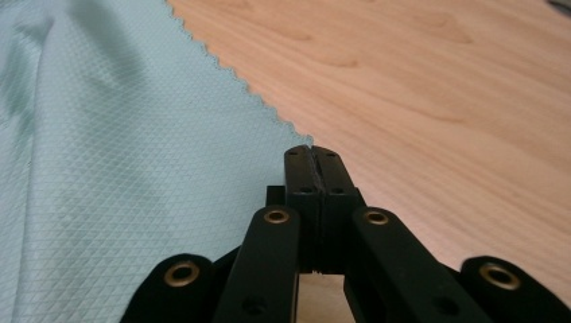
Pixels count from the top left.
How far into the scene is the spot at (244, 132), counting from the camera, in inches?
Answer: 6 in.
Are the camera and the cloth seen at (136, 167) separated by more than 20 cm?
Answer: No.
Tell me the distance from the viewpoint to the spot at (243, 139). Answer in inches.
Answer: 6 in.
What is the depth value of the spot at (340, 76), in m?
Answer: 0.17 m.
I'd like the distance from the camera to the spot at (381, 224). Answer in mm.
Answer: 70 mm.
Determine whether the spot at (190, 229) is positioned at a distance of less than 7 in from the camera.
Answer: Yes.
